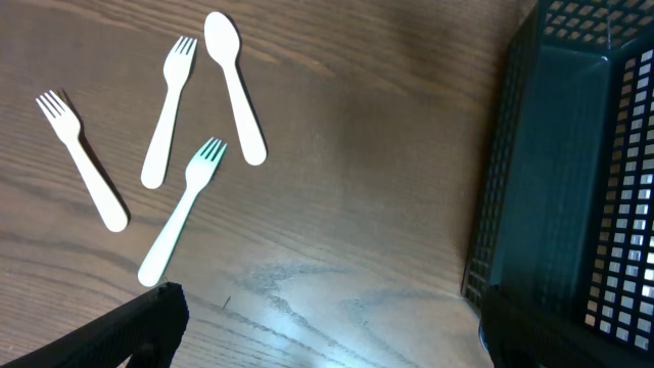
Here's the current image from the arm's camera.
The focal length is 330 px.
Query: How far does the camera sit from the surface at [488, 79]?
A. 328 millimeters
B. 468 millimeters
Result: A. 328 millimeters
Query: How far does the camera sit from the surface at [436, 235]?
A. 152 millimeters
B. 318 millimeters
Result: B. 318 millimeters
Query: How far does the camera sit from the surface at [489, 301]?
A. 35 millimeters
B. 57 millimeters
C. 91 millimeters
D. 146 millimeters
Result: C. 91 millimeters
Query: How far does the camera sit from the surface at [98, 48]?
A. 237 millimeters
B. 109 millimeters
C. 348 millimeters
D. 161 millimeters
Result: C. 348 millimeters
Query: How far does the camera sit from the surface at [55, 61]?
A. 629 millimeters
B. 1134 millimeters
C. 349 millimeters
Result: C. 349 millimeters
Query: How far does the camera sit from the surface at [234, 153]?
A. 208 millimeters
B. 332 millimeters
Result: B. 332 millimeters
